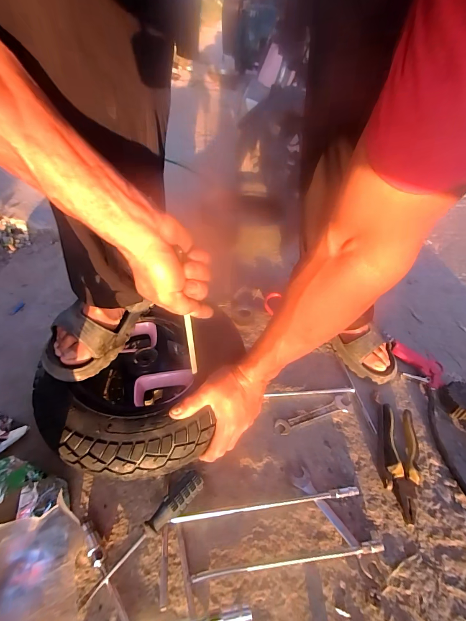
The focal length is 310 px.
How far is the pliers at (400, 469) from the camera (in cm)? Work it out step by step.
Opposite edges: (405, 409), (411, 525)
Real size across the line of sight ≈ 19.5 cm
Size in the image = √((411 − 405)² + (525 − 409)²) = 116 px
Depth = focal length × real size ÷ size in the image = 310 × 19.5 ÷ 116 = 52.1 cm
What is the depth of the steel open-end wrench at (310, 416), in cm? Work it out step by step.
Opposite edges: (274, 428), (351, 401)
Real size across the line of sight ≈ 14.9 cm
Size in the image = √((351 − 274)² + (428 − 401)²) = 82 px
Depth = focal length × real size ÷ size in the image = 310 × 14.9 ÷ 82 = 56.3 cm
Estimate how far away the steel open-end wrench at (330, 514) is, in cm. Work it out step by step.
Opposite edges: (292, 474), (372, 553)
Real size across the line of sight ≈ 16.5 cm
Size in the image = √((372 − 292)² + (553 − 474)²) = 112 px
Depth = focal length × real size ÷ size in the image = 310 × 16.5 ÷ 112 = 45.7 cm
